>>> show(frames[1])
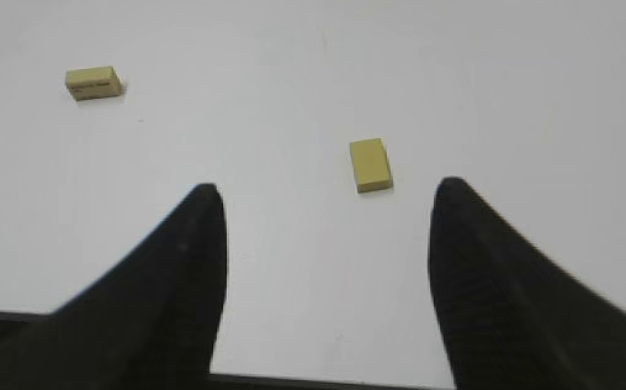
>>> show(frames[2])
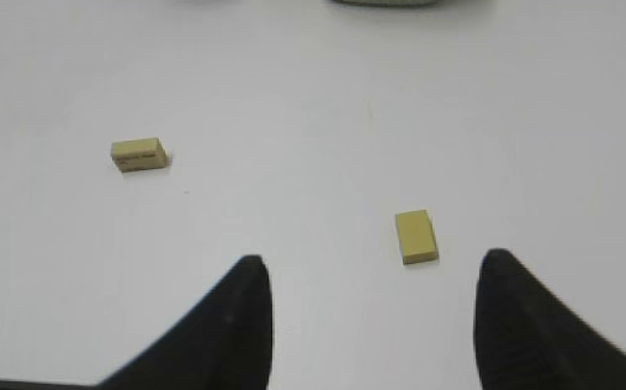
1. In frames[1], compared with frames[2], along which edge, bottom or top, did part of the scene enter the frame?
bottom
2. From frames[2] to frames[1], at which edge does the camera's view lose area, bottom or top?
top
